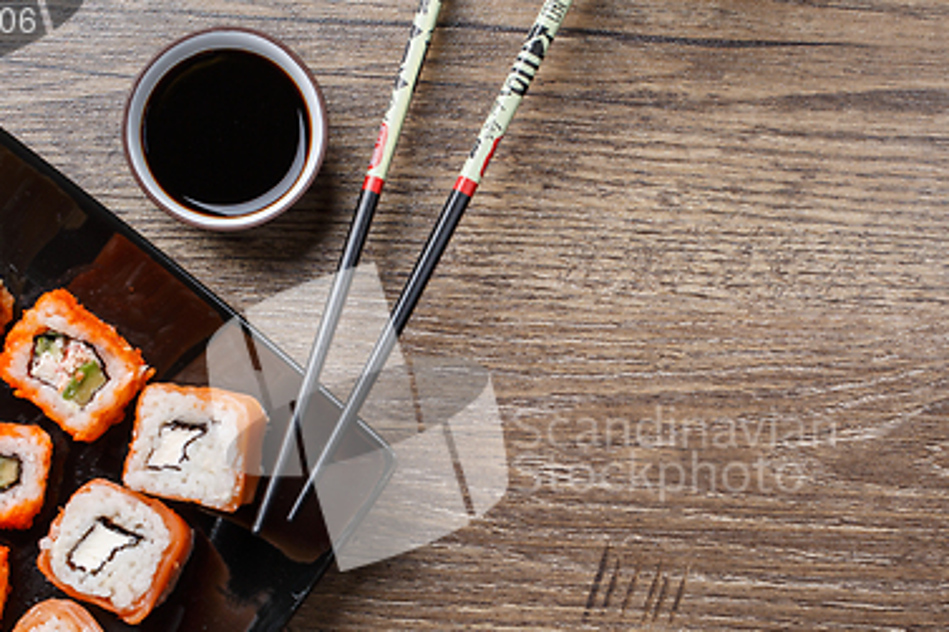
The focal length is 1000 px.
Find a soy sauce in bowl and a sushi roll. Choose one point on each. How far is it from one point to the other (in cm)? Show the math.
Soy sauce in bowl: pixel (225, 129), depth ~ 31.3 cm
Sushi roll: pixel (71, 366), depth ~ 32.1 cm
Gap in the image plane ~ 9.0 cm
Depth gap = 32.1 - 31.3 = 0.8 cm
Distance = sqrt(gap in the image plane**2 + depth gap**2) = sqrt(9.0**2 + 0.8**2) = 9.0 cm
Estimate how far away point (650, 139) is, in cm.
33.5
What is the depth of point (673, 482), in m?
0.340
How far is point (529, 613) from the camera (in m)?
0.338
